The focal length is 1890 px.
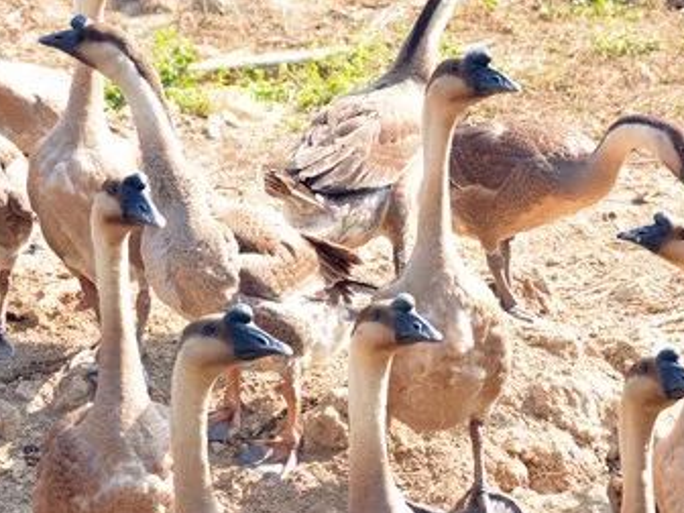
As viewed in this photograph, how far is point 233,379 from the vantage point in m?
8.72

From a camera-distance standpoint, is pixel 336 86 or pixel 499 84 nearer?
pixel 499 84

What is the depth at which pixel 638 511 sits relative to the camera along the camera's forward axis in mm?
6250

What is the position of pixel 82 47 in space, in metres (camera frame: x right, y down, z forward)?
(-1.15, -0.93, 8.57)

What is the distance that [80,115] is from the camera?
9052mm

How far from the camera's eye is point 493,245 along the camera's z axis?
32.6 ft

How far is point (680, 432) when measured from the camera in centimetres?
741

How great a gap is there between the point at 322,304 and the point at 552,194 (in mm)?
1567

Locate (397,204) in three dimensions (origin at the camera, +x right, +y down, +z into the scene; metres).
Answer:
(0.29, -0.27, 9.76)

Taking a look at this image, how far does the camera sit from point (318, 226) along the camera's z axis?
9.59 m

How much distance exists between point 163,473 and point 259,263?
1982 millimetres

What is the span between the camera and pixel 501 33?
47.6 ft

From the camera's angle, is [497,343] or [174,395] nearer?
[174,395]

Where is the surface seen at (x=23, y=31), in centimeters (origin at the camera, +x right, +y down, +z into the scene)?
(-235, -166, 1426)

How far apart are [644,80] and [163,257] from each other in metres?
5.92

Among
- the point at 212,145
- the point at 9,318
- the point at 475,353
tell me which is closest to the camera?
the point at 475,353

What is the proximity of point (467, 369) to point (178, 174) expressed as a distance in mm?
1805

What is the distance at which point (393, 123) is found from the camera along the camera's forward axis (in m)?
9.92

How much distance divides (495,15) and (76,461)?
862 cm

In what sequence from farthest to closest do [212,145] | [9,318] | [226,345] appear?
[212,145]
[9,318]
[226,345]

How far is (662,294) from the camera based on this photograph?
33.6ft

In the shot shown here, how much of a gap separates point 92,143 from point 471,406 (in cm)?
241
